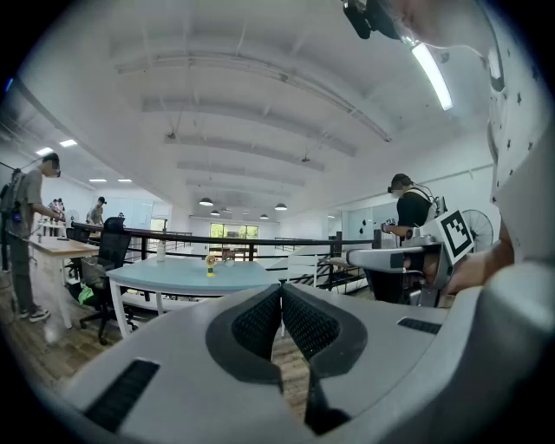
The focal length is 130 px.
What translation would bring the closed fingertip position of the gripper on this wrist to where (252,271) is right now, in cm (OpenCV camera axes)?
(-23.1, 39.0, 97.9)

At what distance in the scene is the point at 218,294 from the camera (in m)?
0.699

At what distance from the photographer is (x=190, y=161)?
166.55 inches

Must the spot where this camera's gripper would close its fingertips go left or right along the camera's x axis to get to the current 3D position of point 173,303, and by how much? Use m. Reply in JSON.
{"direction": "left", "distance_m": 1.377}

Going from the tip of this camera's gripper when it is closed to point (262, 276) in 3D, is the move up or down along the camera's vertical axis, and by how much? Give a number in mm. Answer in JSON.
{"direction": "down", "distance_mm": 384}

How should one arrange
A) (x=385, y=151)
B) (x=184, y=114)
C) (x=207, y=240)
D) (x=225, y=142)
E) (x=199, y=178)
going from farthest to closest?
(x=199, y=178) → (x=225, y=142) → (x=385, y=151) → (x=184, y=114) → (x=207, y=240)

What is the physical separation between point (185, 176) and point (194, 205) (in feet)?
5.363

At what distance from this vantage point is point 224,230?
620.1 centimetres

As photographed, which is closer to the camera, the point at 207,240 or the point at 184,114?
the point at 207,240

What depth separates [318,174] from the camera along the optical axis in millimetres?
5331

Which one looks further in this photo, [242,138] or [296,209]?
[296,209]

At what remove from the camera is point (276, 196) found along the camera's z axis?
698.0 centimetres

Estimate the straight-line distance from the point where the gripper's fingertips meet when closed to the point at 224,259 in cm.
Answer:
119.0

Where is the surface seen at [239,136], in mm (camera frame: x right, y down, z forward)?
(-1088, -2396, 3246)

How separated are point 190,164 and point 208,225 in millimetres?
3117

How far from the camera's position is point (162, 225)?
4663 millimetres

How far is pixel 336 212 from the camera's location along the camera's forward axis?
584.8cm

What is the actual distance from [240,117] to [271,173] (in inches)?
123.47

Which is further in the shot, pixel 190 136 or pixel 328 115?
pixel 190 136

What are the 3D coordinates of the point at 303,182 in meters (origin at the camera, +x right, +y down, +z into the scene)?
(1.207, -1.891, 6.183)

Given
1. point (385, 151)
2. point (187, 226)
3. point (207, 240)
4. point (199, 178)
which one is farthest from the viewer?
point (187, 226)

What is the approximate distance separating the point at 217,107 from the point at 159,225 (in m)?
5.382

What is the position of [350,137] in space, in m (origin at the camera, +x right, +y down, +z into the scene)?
(1.917, -2.223, 2.861)

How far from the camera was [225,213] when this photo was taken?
6331 millimetres

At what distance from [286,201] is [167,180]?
5.804 meters

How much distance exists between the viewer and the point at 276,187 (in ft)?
21.133

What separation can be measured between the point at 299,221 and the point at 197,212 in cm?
523.2
